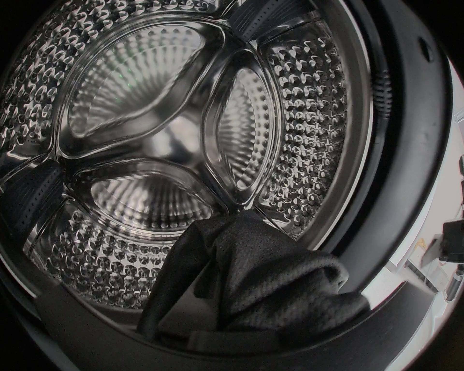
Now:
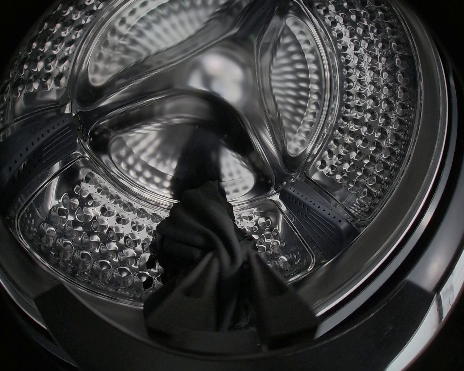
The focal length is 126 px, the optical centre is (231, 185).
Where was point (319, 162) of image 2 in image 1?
[265, 193]
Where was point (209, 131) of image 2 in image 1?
[171, 182]
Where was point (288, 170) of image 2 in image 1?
[239, 201]
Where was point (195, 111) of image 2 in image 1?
[160, 169]
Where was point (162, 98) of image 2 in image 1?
[134, 159]
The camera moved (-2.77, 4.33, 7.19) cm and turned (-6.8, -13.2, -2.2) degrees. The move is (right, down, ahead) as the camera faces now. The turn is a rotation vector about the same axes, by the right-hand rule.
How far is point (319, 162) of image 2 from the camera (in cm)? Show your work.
Same point in image 1: (265, 193)
Lens distortion: too large to triangulate
Estimated depth ≈ 24.8 cm
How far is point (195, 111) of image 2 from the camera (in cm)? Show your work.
Same point in image 1: (160, 169)
Lens distortion: too large to triangulate
Estimated depth ≈ 15.7 cm
